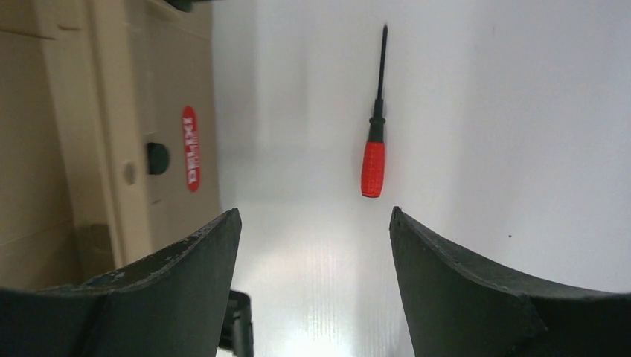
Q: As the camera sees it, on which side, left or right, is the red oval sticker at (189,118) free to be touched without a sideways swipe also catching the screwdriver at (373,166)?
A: left
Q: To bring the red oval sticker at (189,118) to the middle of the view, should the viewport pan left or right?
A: left
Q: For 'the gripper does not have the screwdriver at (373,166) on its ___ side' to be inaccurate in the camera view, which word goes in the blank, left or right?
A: right
